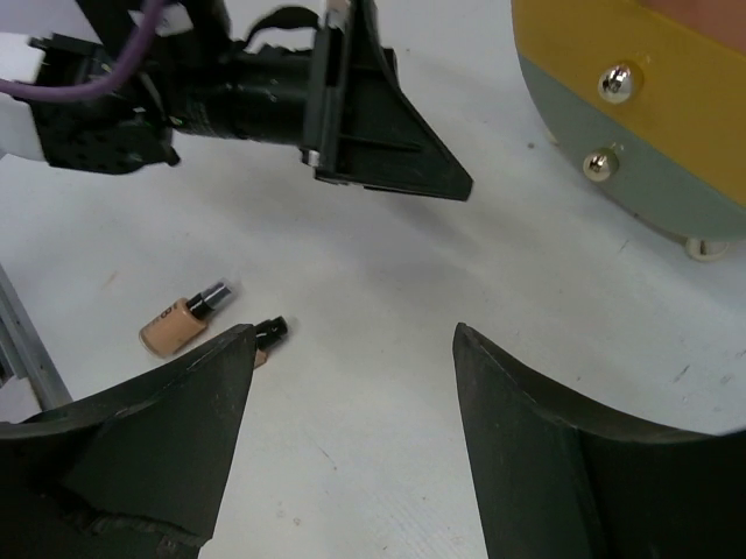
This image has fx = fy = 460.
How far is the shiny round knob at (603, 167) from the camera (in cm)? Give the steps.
Physical span ≈ 2.1 cm
Edges: (590, 154), (611, 176)
Apparent span = √((611 − 590)² + (176 − 154)²) = 30 px
Distance from the camera = focal length × physical span ÷ apparent span = 460 × 2.1 ÷ 30 = 32.2 cm
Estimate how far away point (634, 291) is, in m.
0.34
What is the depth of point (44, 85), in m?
0.28
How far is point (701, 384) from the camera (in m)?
0.30
